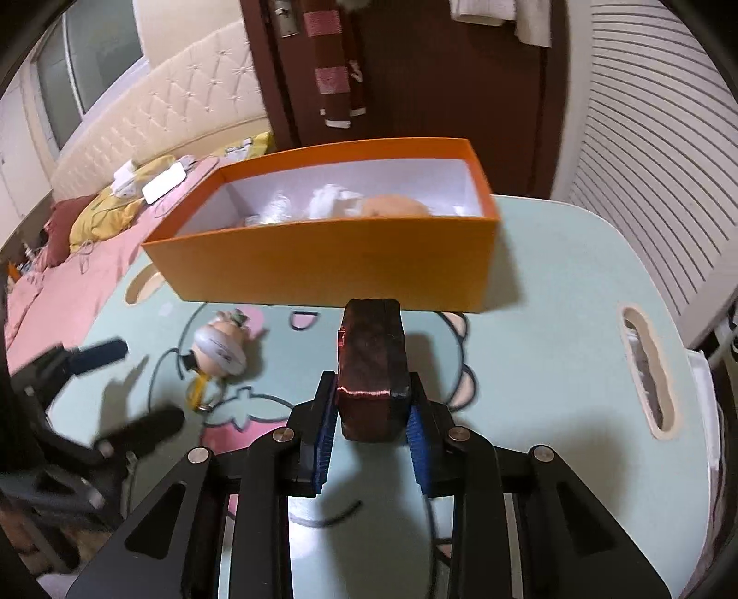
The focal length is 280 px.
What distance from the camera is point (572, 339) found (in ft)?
0.463

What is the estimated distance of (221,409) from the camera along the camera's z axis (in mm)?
144

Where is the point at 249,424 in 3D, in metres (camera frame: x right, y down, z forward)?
(-0.065, 0.063, 0.138)

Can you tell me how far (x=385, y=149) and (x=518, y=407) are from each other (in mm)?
207

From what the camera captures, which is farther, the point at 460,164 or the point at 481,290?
the point at 460,164

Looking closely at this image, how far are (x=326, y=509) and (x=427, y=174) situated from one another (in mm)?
242

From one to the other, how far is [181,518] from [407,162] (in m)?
0.251

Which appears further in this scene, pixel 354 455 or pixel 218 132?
pixel 218 132

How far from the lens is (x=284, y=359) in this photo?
0.163 m

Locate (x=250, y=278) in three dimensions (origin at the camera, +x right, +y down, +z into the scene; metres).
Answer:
(-0.075, -0.019, 0.171)

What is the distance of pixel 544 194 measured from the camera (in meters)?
0.659

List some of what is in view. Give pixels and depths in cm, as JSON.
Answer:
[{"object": "small plush doll keychain", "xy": [219, 348], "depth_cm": 13.6}, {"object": "open orange box", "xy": [332, 267], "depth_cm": 15.2}, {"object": "pale green table", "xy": [554, 285], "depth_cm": 16.9}]

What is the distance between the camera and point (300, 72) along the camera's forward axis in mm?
530

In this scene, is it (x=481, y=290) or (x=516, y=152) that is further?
(x=516, y=152)

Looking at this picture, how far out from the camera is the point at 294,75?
0.538m

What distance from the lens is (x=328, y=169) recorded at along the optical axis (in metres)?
0.227

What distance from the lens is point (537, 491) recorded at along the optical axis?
5.3cm

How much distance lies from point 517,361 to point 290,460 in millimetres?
126
